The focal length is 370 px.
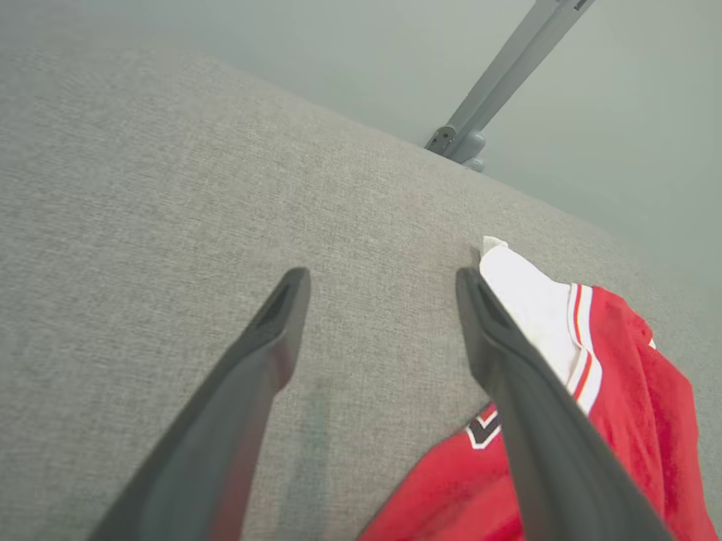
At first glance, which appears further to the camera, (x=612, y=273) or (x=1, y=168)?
(x=612, y=273)

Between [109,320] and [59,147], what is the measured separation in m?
0.103

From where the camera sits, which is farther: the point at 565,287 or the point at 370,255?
the point at 565,287

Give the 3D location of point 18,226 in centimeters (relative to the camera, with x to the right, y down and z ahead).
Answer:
(-15.5, -2.0, 16.4)

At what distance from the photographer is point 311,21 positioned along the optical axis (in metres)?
0.462

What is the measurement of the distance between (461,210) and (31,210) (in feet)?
0.870

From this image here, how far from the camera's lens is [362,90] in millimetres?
542

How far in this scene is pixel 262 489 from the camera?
0.153 m

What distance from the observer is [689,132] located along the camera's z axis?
0.569 meters

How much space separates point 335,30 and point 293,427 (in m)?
0.493

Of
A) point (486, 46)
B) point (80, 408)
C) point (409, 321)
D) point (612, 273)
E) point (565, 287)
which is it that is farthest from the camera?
point (486, 46)

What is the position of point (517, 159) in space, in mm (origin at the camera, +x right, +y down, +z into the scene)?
(279, -198, 640)

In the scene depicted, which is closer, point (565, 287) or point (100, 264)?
point (100, 264)

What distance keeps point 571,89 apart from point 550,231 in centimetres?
34.4

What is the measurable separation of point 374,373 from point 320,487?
58 mm

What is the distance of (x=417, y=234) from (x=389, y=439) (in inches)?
5.31

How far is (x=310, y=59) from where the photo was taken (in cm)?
50.3

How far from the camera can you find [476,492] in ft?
0.584

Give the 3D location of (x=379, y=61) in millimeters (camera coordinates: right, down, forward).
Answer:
(26, -295, 505)

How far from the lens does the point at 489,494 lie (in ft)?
0.577

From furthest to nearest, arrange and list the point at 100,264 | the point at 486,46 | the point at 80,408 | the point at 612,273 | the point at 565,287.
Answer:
the point at 486,46 → the point at 612,273 → the point at 565,287 → the point at 100,264 → the point at 80,408

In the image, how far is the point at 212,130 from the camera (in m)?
0.233

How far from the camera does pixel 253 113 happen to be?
0.255m
